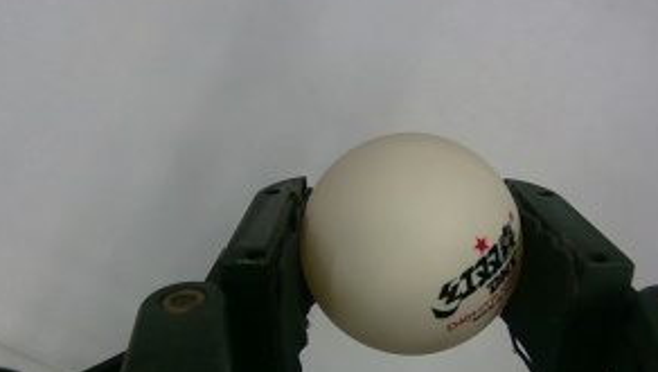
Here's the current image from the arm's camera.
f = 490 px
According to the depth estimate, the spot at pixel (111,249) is 24.7 centimetres from the camera.
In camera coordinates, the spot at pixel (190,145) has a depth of 25.2 centimetres.
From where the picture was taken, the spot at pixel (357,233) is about 8.2 centimetres away.
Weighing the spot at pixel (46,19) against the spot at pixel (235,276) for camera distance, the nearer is the spot at pixel (235,276).
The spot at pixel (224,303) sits 7.1 centimetres from the camera.
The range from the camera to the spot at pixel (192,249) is 24.5 centimetres.
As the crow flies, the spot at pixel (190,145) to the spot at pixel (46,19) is 10.2 centimetres.
